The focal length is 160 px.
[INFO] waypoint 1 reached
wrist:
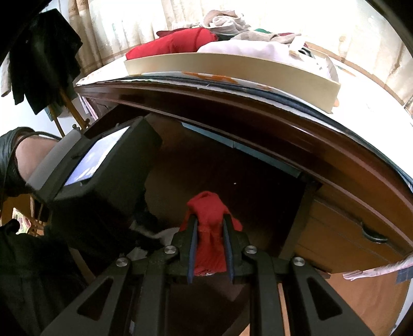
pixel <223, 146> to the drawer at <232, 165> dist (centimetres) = 5
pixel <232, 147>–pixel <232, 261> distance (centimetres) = 26
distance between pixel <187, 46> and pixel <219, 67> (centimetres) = 7
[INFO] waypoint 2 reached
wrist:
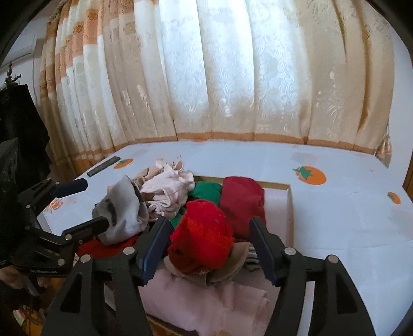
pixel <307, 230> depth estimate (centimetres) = 20
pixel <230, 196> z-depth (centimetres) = 22
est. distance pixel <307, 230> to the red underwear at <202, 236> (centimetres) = 17
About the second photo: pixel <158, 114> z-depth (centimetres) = 61
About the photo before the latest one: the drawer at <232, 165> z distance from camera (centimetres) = 28
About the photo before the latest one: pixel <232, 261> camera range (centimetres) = 7
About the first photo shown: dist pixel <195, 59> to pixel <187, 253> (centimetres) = 20
